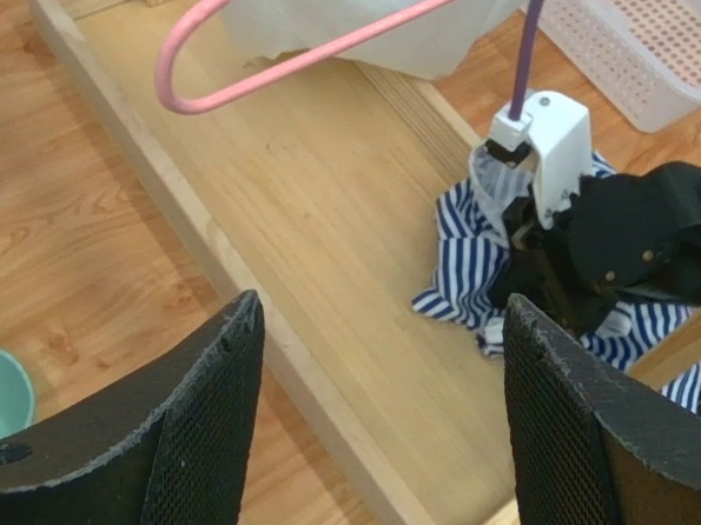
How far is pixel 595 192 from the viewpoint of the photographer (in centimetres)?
38.7

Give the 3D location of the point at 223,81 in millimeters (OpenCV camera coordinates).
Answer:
(-111, -159, 667)

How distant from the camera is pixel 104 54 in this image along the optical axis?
2.174ft

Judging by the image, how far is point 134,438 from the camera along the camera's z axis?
0.082 meters

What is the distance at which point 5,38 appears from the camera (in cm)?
66.7

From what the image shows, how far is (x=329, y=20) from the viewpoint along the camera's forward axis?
535mm

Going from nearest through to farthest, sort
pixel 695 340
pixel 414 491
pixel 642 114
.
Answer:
pixel 695 340, pixel 414 491, pixel 642 114

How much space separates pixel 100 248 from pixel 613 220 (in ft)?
1.256

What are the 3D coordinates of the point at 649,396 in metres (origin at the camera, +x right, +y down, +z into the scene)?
(0.038, 0.017, 0.096)

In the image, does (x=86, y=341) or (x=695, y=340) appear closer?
(x=695, y=340)

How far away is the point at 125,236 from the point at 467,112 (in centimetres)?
32.0

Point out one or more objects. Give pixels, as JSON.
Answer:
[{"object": "pink hanger", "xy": [163, 72]}]

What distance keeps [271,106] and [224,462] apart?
1.896 ft

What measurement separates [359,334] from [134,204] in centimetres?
20.5

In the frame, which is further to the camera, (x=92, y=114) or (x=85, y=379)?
(x=92, y=114)

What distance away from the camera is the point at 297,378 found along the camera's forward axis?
0.513 m

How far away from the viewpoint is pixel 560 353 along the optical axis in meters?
0.111

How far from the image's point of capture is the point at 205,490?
0.335 feet
